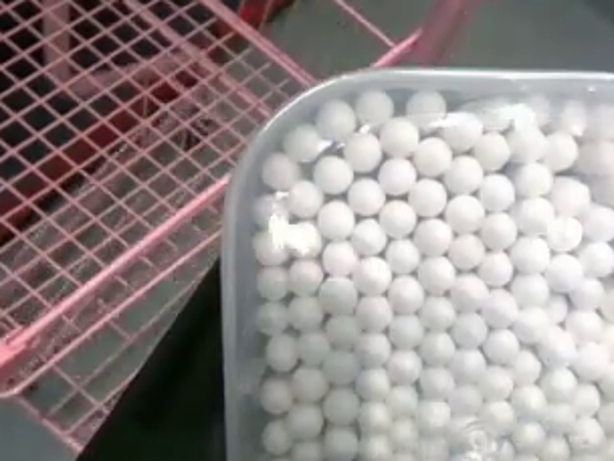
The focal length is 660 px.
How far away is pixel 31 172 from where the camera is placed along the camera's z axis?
1073 mm

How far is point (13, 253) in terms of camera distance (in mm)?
1152

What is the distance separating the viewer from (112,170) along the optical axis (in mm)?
1207

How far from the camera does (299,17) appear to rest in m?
1.426

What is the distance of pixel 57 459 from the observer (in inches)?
41.07

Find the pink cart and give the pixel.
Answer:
(59, 116)

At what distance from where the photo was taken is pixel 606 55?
58.89 inches
